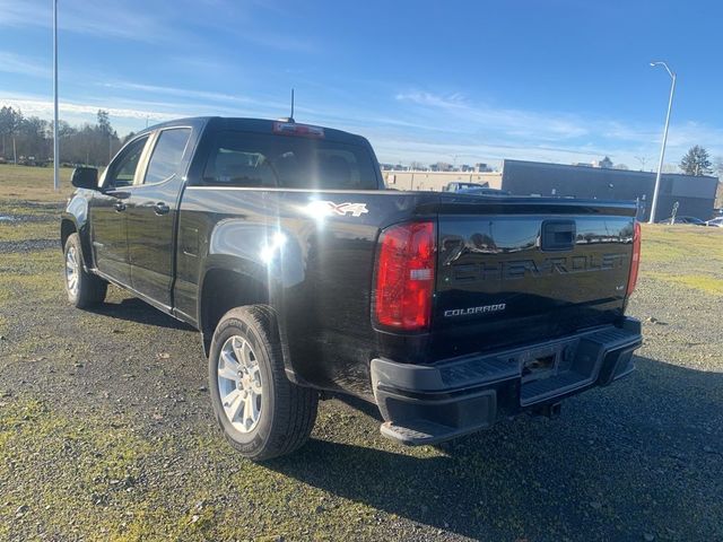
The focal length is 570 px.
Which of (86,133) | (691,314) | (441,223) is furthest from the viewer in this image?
(86,133)

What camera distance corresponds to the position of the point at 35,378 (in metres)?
4.25

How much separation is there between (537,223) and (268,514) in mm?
1948

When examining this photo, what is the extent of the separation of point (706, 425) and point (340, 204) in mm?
3290

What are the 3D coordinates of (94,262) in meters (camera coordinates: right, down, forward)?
(-2.65, -0.08, 5.67)

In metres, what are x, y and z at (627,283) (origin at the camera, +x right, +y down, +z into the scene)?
(1.65, 0.08, 3.54)

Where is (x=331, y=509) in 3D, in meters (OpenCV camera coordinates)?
(-0.15, 1.20, 2.86)

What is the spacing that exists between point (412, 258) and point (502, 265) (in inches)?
20.8

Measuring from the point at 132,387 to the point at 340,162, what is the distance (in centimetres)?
244

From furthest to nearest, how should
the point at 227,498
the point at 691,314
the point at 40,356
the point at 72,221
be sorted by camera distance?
1. the point at 691,314
2. the point at 72,221
3. the point at 40,356
4. the point at 227,498

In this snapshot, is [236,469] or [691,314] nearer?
[236,469]

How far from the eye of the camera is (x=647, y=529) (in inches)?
113

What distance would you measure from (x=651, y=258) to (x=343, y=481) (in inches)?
532

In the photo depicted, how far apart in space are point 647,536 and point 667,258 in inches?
533

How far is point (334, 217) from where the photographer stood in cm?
268

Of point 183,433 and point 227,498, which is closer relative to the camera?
point 227,498

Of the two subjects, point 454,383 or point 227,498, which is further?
point 227,498

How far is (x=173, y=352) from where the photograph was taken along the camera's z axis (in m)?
4.99

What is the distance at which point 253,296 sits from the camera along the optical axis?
3482mm

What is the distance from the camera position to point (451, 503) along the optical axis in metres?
2.98

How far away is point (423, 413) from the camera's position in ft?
8.04

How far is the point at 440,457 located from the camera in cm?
342

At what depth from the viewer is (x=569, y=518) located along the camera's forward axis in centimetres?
291
